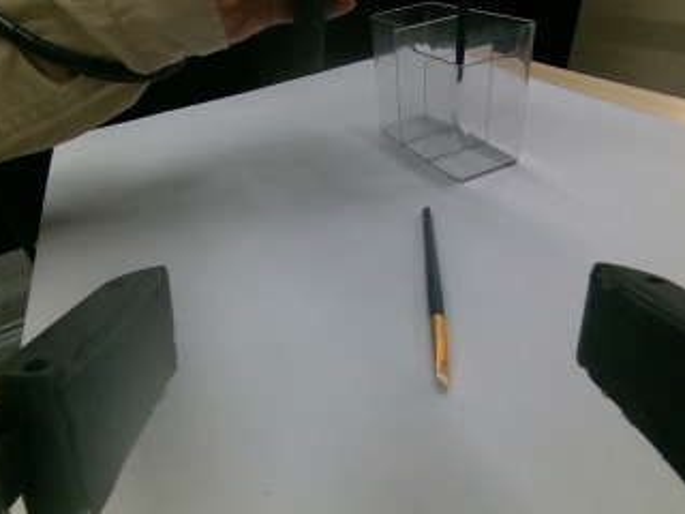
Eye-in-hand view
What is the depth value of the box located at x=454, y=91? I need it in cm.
31.1
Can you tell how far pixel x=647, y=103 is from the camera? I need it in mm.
452
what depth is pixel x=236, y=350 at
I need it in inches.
9.5
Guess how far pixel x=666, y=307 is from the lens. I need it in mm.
74
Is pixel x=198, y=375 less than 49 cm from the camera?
yep
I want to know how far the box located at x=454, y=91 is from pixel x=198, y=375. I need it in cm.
23.9
